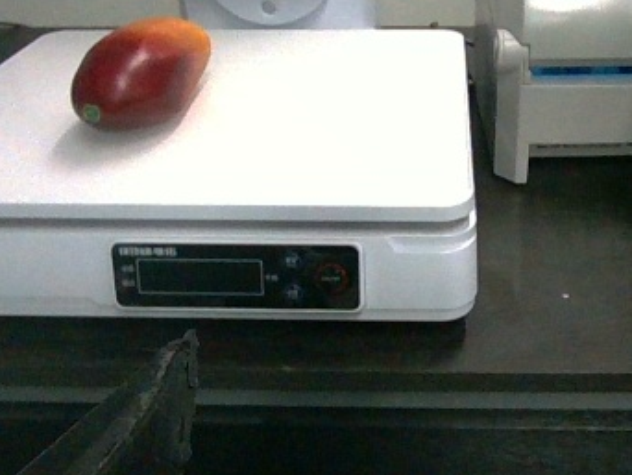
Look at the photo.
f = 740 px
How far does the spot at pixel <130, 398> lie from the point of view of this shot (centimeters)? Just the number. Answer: 9.0
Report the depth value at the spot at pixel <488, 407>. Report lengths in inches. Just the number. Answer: 16.0
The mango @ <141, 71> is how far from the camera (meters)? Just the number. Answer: 0.437
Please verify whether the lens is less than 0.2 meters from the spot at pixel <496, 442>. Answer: no
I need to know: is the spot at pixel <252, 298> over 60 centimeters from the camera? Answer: no
